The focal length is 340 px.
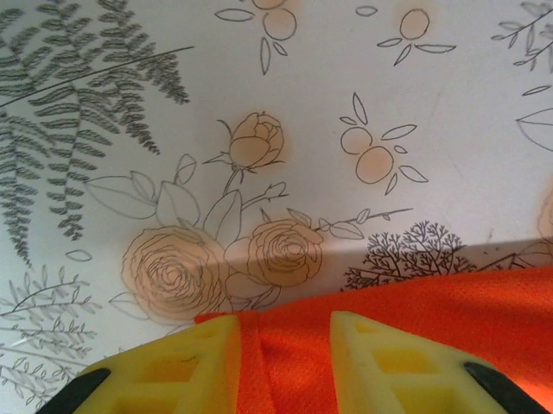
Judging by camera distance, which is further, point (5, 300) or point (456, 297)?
point (5, 300)

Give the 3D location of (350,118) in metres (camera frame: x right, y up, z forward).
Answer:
(0.022, 0.028, 0.105)

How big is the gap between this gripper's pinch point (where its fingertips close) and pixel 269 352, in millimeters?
21

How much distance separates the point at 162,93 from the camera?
0.346 feet

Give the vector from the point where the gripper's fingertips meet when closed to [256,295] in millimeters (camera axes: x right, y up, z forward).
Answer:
(-10, 2, 31)

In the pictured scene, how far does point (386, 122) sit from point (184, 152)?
66 millimetres

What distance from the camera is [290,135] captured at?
108 mm

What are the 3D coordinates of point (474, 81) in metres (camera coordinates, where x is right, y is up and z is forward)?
(0.059, 0.038, 0.101)

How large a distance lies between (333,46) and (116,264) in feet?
0.346

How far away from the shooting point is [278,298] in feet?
0.408

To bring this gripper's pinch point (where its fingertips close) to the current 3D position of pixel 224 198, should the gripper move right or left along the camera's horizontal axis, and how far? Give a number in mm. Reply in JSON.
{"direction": "left", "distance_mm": 21}

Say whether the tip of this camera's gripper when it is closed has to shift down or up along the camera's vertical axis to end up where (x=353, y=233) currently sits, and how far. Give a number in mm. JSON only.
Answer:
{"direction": "up", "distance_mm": 25}

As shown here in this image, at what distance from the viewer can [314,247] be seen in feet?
0.388

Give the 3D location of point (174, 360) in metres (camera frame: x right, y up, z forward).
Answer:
(-0.023, -0.033, 0.072)

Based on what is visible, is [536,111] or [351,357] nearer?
[351,357]

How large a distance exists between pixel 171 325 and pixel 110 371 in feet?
0.222

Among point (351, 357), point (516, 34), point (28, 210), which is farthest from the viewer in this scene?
point (28, 210)

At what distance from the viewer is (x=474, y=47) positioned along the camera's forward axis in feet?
0.323

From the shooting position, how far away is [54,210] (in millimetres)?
118

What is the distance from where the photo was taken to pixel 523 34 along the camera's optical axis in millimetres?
97

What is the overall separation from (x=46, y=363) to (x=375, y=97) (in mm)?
163

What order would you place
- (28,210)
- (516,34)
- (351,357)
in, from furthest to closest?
(28,210) > (516,34) > (351,357)

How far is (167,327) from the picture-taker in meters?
0.130

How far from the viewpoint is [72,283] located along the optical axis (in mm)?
126

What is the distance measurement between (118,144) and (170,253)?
0.135 ft

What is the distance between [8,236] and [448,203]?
15.6cm

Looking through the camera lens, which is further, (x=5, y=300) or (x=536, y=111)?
(x=5, y=300)
